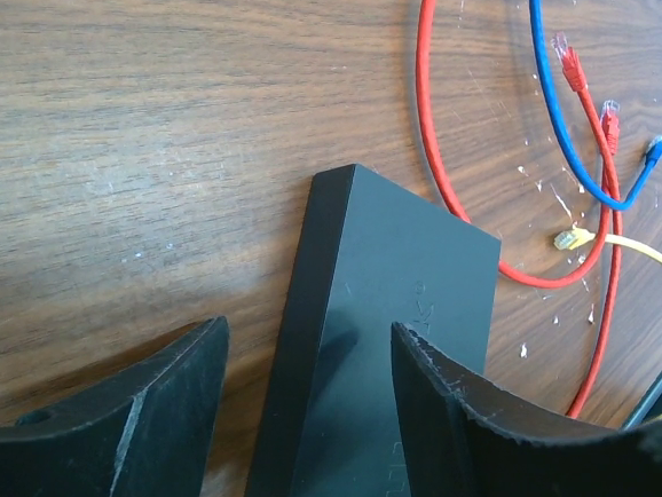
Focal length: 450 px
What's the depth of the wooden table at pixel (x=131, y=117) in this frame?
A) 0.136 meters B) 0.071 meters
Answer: A)
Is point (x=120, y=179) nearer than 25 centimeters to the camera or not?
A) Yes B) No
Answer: A)
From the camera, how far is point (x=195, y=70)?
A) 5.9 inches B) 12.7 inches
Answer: A)
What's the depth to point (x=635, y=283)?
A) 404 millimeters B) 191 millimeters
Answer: A)
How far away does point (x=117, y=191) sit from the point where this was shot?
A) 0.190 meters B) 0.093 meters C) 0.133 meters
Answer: C)
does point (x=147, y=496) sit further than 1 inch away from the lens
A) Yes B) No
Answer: A)
